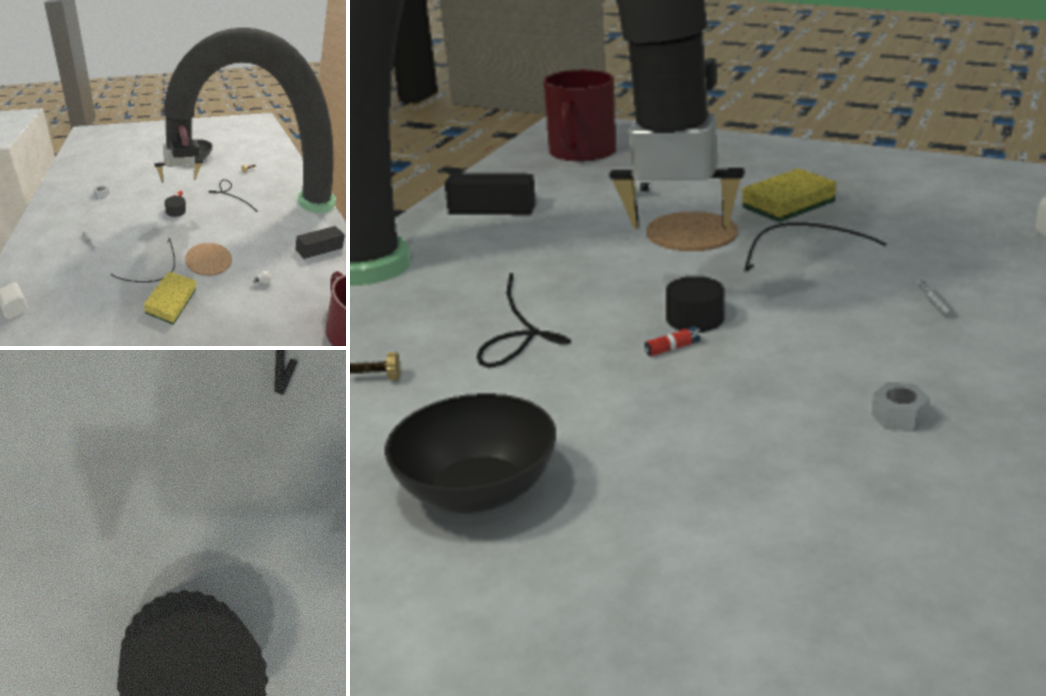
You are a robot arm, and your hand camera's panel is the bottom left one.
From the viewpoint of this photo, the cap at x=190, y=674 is 17 cm away.
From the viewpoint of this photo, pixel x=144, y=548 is 19 cm away.
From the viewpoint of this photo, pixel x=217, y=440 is 19 cm away.
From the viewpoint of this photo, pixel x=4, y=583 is 19 cm away.
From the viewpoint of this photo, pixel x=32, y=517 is 19 cm away.
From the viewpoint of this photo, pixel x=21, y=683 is 19 cm away.
